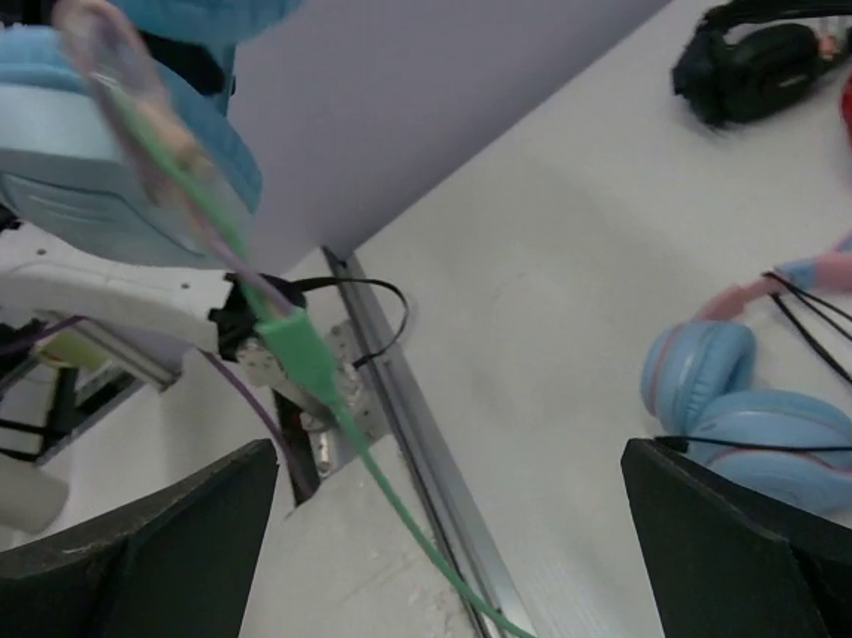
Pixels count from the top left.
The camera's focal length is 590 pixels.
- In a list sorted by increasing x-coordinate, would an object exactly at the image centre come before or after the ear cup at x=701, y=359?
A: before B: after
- A
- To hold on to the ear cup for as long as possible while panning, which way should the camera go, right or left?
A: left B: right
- B
